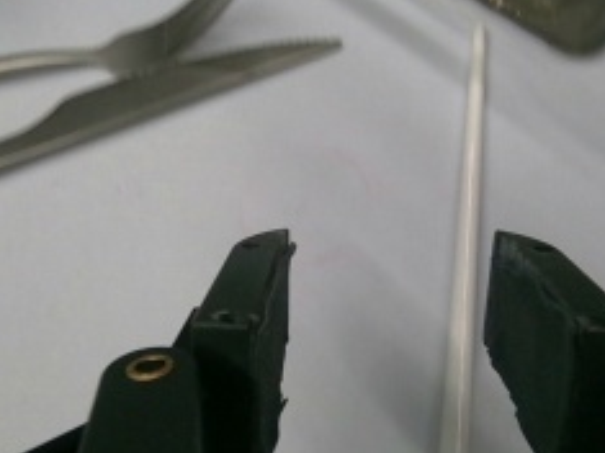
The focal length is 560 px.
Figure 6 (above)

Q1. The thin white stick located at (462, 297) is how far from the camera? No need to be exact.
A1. 146 mm

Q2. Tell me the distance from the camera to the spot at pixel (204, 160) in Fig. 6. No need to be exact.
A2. 179 mm

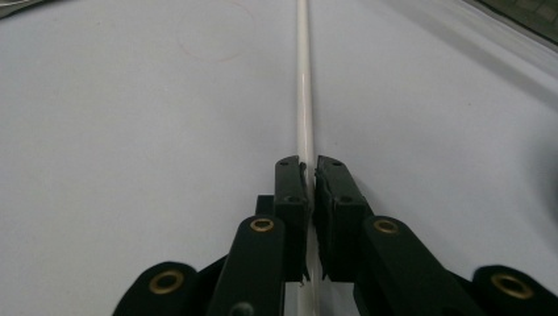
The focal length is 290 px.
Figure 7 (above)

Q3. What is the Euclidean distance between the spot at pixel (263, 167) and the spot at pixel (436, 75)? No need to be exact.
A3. 91 mm

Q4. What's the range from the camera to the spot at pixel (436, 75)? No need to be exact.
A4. 131 mm

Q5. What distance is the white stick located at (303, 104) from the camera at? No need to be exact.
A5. 125 mm

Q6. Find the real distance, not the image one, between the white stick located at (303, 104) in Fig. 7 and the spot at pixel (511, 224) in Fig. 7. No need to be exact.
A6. 92 mm

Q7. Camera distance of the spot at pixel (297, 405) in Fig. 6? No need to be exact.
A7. 141 mm

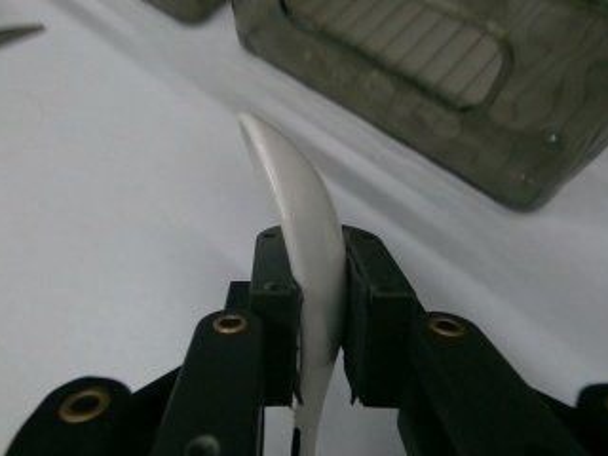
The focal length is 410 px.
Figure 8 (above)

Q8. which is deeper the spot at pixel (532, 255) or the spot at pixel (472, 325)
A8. the spot at pixel (532, 255)

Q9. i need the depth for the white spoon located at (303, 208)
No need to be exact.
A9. 91 mm

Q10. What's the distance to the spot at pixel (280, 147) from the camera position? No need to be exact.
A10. 98 mm

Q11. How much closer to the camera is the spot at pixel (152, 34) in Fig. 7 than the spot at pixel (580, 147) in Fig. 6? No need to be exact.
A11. 21 mm

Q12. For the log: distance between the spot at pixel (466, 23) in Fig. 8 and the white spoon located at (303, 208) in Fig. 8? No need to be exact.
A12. 73 mm

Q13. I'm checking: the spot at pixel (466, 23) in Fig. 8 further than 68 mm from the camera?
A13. yes

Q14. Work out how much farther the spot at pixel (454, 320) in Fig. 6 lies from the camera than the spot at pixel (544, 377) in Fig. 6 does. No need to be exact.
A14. 70 mm

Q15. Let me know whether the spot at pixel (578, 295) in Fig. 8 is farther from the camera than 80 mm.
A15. yes

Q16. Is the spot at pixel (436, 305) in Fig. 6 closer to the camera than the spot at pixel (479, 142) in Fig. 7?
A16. no

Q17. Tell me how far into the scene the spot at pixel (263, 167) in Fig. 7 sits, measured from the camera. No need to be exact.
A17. 115 mm

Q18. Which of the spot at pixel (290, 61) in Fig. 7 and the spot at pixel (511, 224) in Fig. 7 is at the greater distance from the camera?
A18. the spot at pixel (290, 61) in Fig. 7

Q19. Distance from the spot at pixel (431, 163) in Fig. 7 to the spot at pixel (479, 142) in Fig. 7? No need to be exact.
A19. 24 mm

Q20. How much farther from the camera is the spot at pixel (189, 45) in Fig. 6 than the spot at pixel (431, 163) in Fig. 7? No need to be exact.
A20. 87 mm

